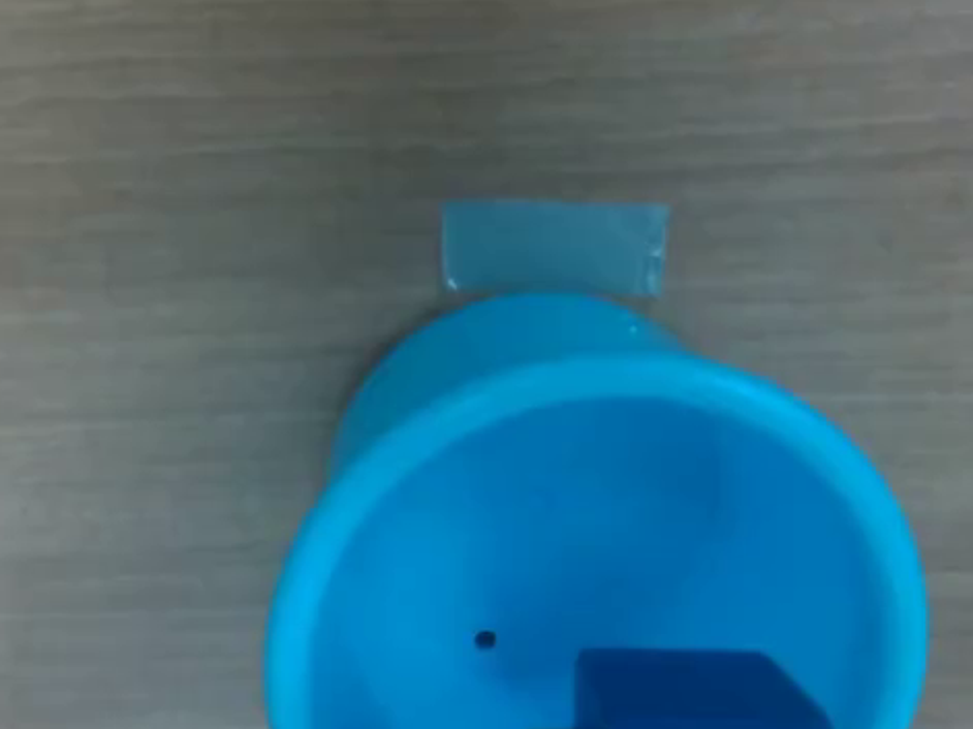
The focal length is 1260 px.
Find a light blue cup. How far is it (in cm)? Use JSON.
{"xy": [560, 484], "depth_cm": 25.7}
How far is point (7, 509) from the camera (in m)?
0.256
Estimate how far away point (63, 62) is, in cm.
22.9
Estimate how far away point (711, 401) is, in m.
0.178
